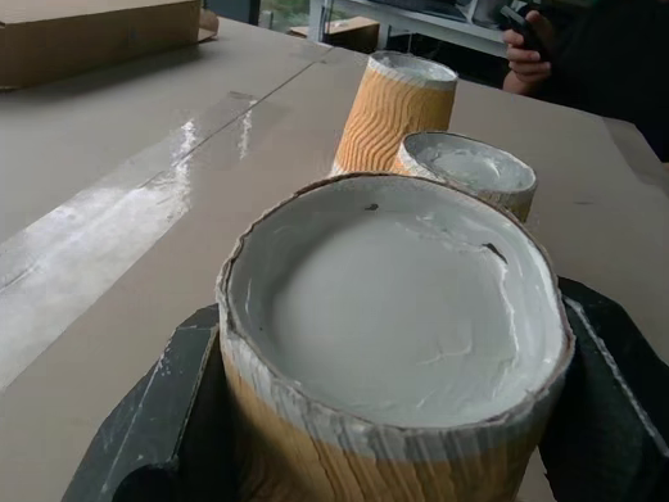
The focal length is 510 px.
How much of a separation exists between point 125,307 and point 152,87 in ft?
0.893

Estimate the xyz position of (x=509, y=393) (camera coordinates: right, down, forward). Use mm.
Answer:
(23, 19, 66)

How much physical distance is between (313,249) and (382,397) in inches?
1.15

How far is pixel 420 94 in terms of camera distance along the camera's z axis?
0.281m

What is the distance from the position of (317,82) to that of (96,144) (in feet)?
0.851

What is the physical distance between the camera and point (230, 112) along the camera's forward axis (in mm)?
410

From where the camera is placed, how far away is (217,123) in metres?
0.388

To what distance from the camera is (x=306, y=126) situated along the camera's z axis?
1.366 feet

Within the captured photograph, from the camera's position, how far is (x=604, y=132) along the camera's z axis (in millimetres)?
611

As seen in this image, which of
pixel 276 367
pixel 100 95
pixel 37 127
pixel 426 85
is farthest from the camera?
pixel 100 95

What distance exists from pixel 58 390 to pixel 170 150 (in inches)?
7.90

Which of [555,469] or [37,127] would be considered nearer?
[555,469]

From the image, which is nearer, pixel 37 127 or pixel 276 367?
pixel 276 367

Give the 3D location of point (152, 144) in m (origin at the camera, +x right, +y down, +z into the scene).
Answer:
(-0.121, -0.071, 0.339)

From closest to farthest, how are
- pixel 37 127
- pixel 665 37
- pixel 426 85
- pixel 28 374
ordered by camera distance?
pixel 28 374 < pixel 426 85 < pixel 37 127 < pixel 665 37

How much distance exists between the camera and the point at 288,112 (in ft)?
1.425

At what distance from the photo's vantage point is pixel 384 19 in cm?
129.8

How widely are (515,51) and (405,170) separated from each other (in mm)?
812

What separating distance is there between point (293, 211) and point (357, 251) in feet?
0.042

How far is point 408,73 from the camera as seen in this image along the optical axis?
11.10 inches

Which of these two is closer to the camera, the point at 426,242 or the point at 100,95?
the point at 426,242

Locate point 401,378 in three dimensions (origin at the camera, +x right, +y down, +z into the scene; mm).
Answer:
(9, 17, 67)

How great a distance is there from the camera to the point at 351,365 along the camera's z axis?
6.8 centimetres
